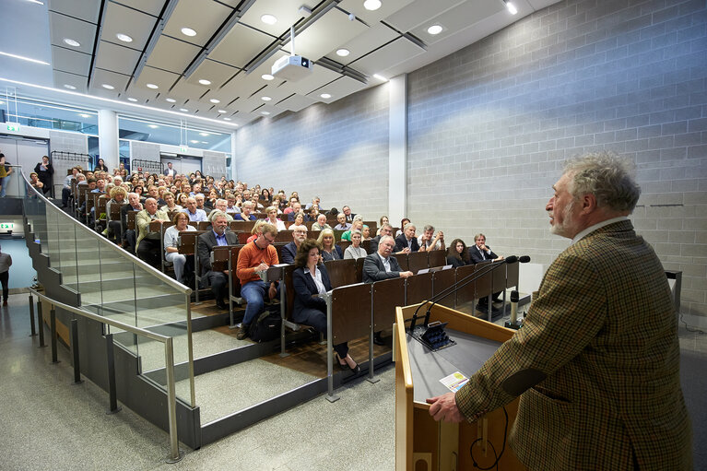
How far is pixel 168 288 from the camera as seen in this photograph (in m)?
2.11

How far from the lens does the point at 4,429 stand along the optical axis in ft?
7.95

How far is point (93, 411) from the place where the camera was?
2633 mm

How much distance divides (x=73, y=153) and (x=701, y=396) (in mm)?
14572

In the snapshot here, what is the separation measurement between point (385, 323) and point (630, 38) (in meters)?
5.51

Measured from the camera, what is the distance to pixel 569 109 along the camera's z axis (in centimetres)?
545

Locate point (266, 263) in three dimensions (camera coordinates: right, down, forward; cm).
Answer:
(-93, 30, 362)

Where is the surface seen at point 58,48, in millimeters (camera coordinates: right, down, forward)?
(-5840, -3705, 6664)

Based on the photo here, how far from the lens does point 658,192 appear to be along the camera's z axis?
15.3ft

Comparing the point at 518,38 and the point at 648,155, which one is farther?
the point at 518,38

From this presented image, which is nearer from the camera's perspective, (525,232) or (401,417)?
(401,417)

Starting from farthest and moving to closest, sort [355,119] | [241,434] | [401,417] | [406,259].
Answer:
[355,119] > [406,259] > [241,434] > [401,417]

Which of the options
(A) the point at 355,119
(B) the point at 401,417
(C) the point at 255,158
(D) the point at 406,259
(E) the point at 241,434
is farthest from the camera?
(C) the point at 255,158

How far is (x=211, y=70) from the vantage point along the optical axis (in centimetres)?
711

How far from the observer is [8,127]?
9516 mm

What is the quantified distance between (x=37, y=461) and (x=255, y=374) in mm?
1374

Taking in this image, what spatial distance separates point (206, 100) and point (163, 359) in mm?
9217

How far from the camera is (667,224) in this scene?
15.1 ft

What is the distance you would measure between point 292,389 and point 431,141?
6150 millimetres

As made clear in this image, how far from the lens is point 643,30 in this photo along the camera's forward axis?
476 cm

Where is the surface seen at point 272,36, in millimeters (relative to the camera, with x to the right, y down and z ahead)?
(-1404, -3445, 5824)

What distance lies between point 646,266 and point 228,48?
700 cm
